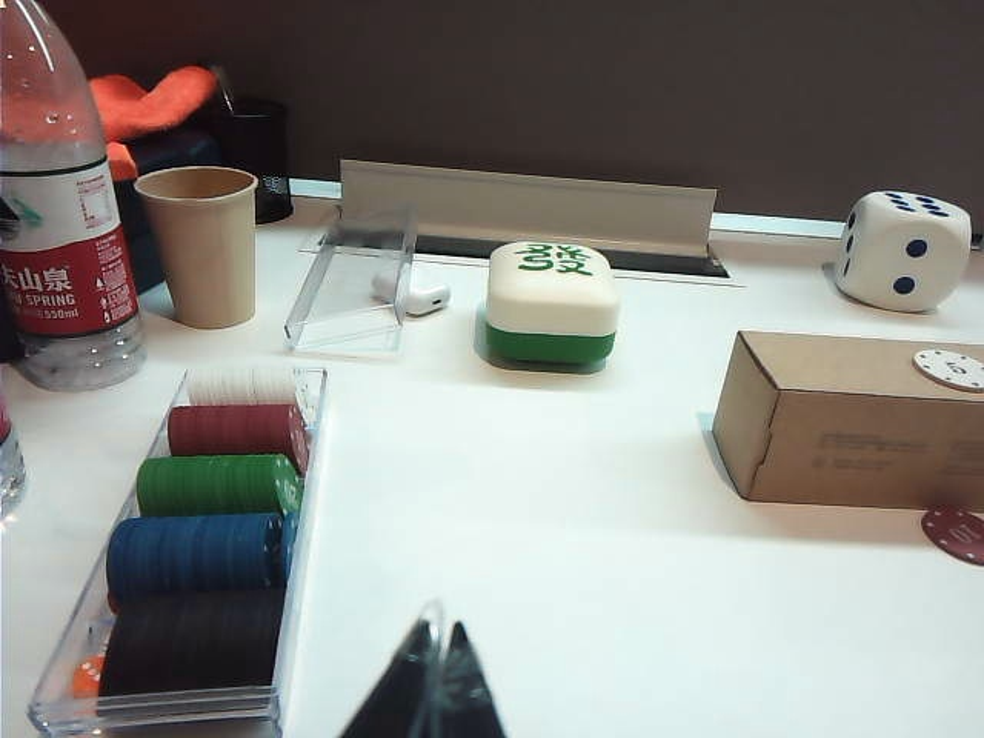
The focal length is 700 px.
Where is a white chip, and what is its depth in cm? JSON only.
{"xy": [947, 369], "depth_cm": 35.4}
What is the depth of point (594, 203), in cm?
68.6
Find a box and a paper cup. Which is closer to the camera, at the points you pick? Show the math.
Box: at (861, 425), depth: about 34.0 cm
Paper cup: at (202, 242), depth: about 44.4 cm
Comparison: 34.0 < 44.4
Answer: box
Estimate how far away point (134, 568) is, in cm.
25.0
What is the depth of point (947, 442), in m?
0.345
